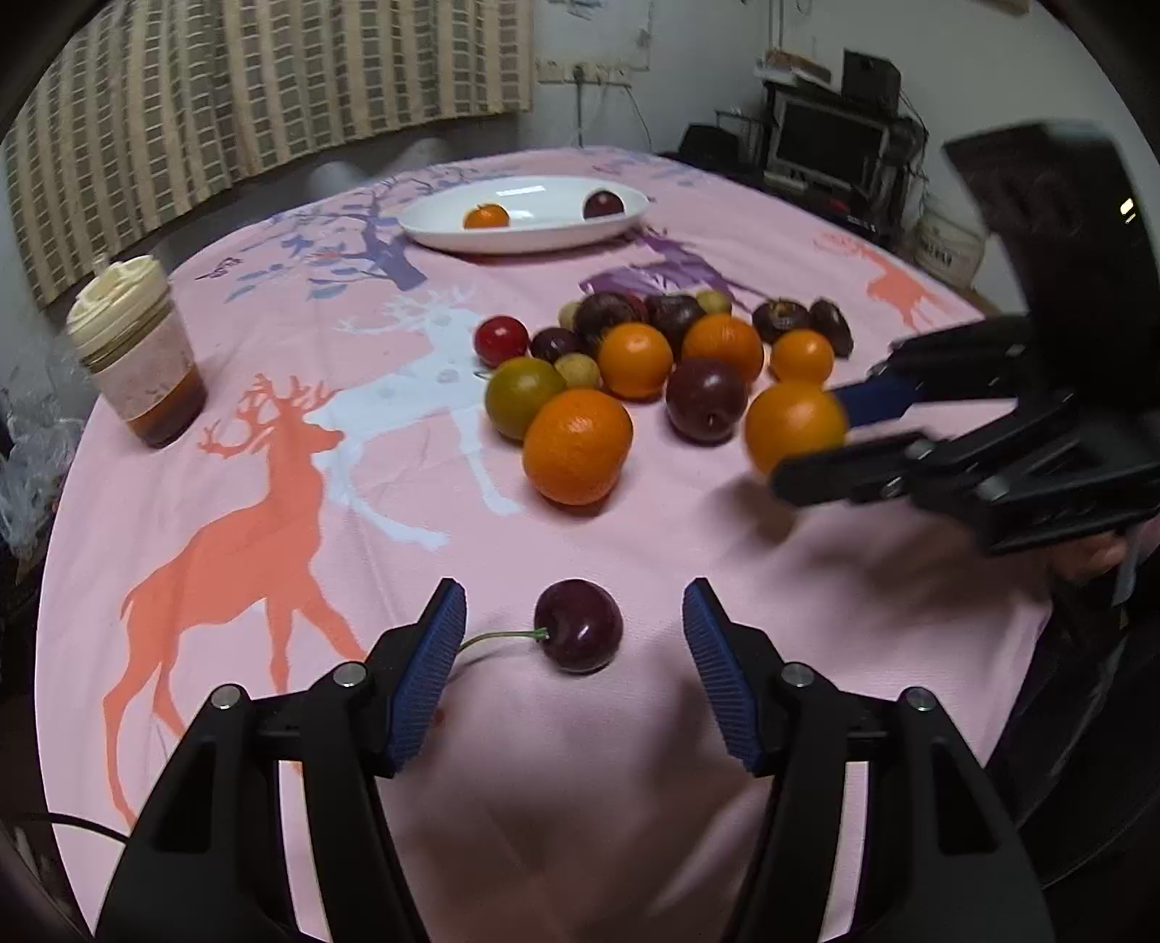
Q: Is the dark cherry narrow enough to fit between gripper fingers that open to 12 millimetres?
(A) Yes
(B) No
A: (B) No
Q: With respect to the white oval plate at 434,231, where is the dark cherry in depth from the camera: farther or closer?
(A) closer
(B) farther
A: (A) closer
Q: Image-space vertical direction needed to move the white oval plate at 434,231 onto the dark cherry: up or down?
(A) down
(B) up
A: (A) down
